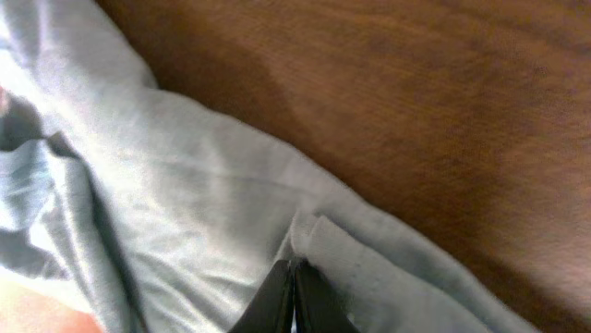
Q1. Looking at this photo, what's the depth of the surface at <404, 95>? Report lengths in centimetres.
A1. roughly 9.0 centimetres

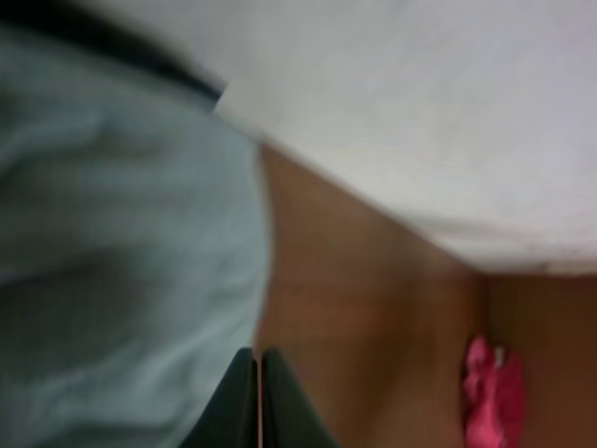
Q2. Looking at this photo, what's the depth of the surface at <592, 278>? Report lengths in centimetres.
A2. roughly 87.2 centimetres

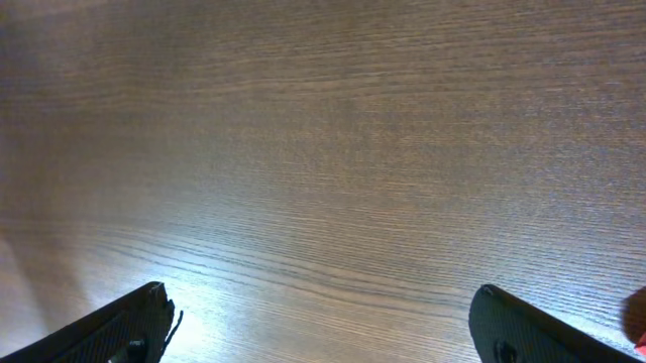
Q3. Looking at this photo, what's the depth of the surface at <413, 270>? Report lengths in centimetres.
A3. roughly 25.4 centimetres

